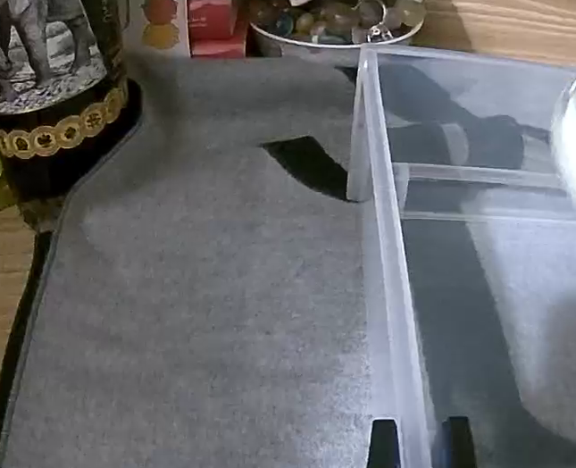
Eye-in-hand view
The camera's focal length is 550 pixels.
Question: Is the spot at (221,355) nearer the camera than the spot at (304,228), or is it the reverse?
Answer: the spot at (221,355)

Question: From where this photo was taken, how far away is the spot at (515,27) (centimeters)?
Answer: around 38.1 cm

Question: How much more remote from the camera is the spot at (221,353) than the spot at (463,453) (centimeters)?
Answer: around 10.7 cm

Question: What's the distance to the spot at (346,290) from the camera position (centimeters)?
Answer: around 21.8 cm

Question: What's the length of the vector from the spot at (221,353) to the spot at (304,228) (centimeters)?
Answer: around 7.0 cm

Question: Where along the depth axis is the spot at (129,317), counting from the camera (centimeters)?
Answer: around 21.2 cm

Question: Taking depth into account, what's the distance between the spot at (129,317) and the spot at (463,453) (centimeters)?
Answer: around 15.4 cm

